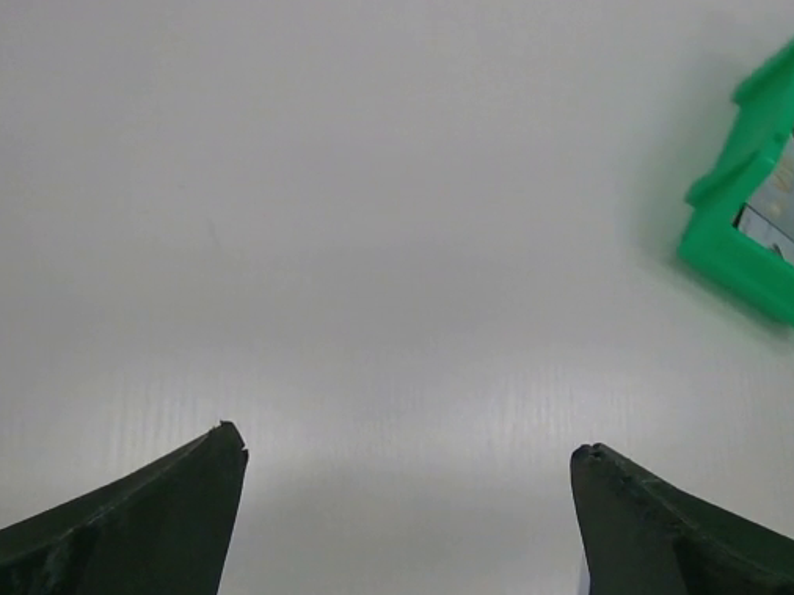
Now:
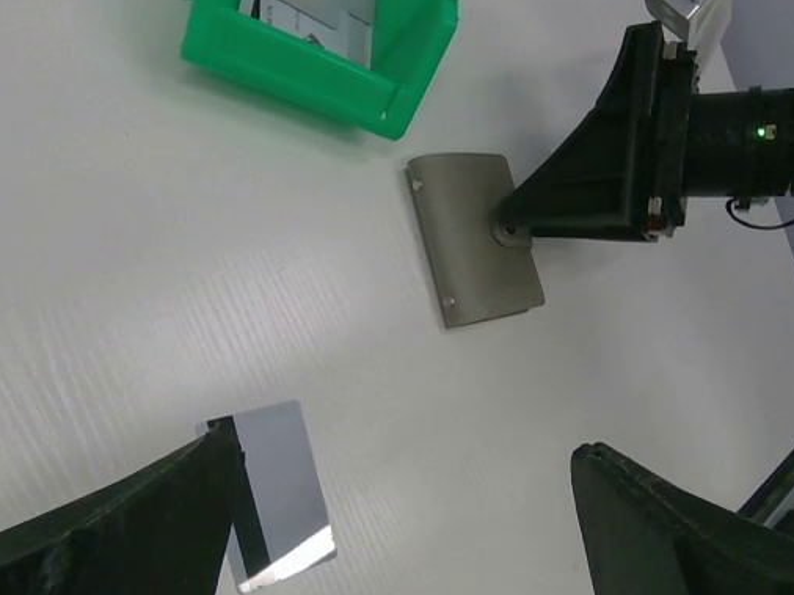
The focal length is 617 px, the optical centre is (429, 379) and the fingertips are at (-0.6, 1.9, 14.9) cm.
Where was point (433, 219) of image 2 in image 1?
out of view
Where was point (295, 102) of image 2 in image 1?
[748, 298]
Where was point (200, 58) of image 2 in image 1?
[689, 254]
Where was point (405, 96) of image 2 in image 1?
out of view
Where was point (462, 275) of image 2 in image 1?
out of view
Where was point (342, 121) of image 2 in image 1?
[780, 320]
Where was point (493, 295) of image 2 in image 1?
out of view
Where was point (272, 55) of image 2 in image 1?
[747, 263]
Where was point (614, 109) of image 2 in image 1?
out of view
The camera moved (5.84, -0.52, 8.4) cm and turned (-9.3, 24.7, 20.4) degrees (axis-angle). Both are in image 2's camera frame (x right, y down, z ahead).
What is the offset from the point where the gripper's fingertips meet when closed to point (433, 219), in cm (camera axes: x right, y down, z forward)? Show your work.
Match in image 1: out of view, so can't triangulate
Depth by eye ≈ 36.9 cm
Right of the camera = (x − centre x) × depth ÷ focal length = (433 − 429) × 36.9 ÷ 617 = 0.2 cm
Down from the camera = (y − centre y) × depth ÷ focal length = (219 − 379) × 36.9 ÷ 617 = -9.6 cm
From the fingertips = (right, down, depth) − fingertips = (0.2, -9.6, 36.9) − (-0.6, 1.9, 14.9) = (0.8, -11.5, 22.0) cm
Is that point where the fingertips would close? no
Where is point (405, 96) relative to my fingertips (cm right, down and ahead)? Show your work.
Match in image 1: out of view, so can't triangulate
Depth by eye ≈ 32.8 cm
Right of the camera ≈ -1.3 cm
Down from the camera ≈ -15.2 cm
From the fingertips = (right, down, depth) − fingertips = (-1.3, -15.2, 32.8) − (-0.6, 1.9, 14.9) = (-0.7, -17.1, 17.9) cm
Is that point where the fingertips would close? no
